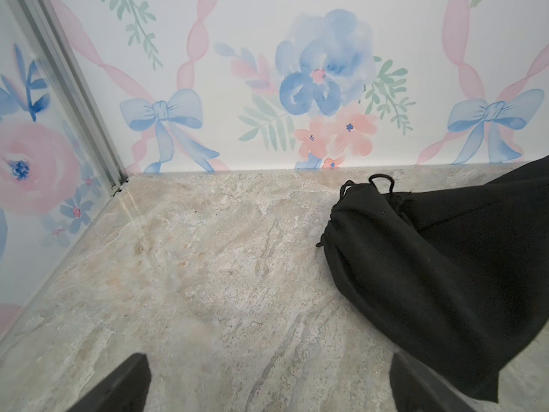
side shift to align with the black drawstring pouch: right 0.150 m
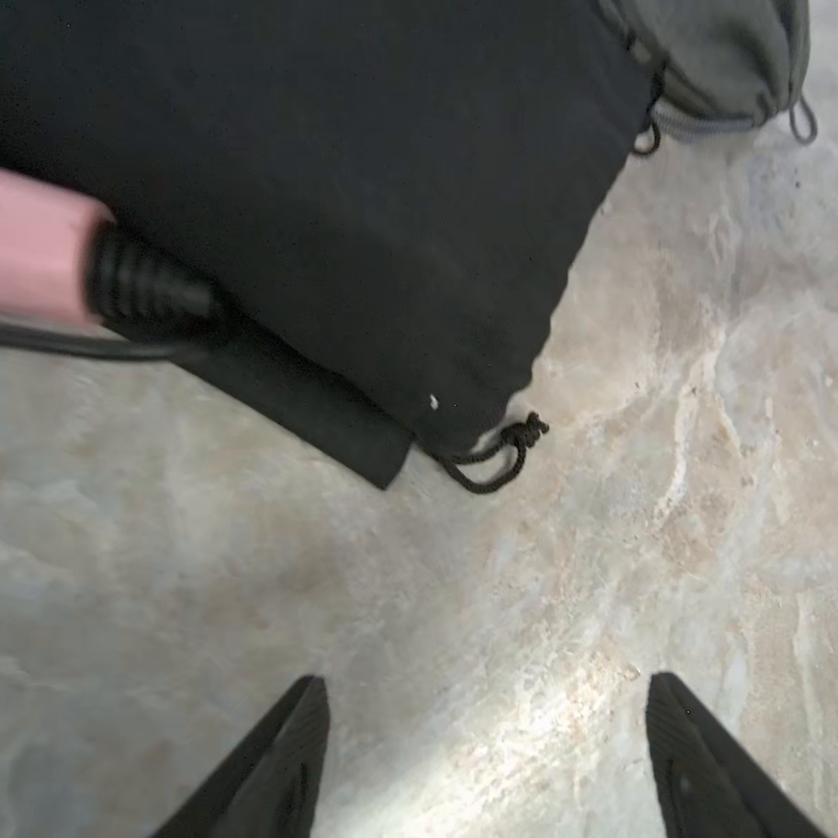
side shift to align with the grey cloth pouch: right 0.122 m
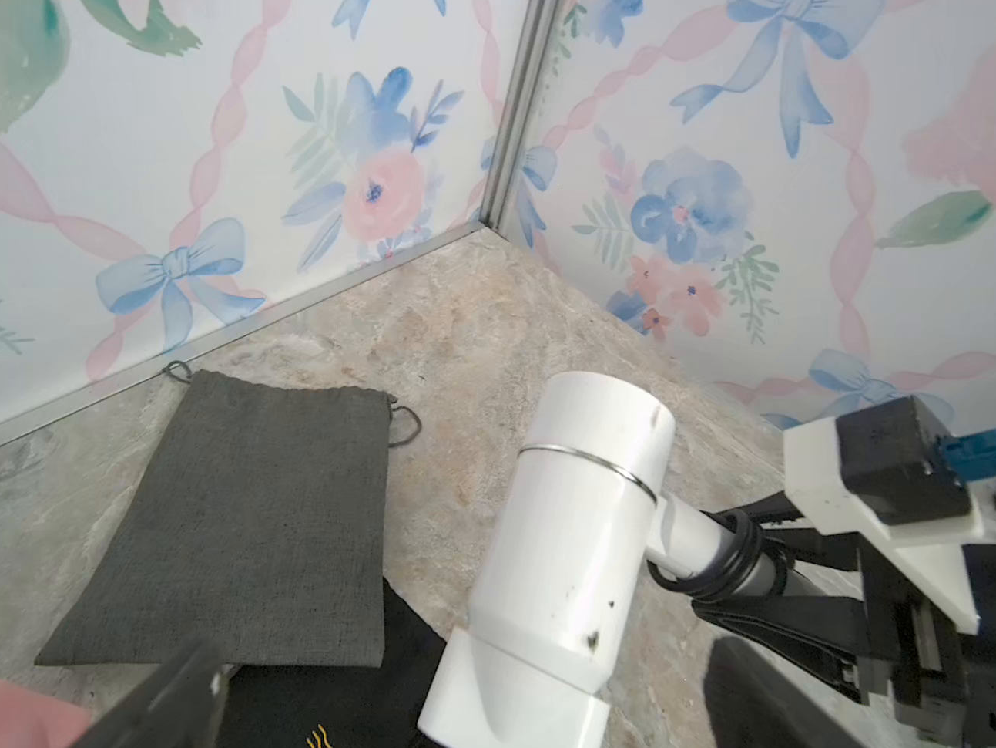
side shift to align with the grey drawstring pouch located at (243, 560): left 0.166 m
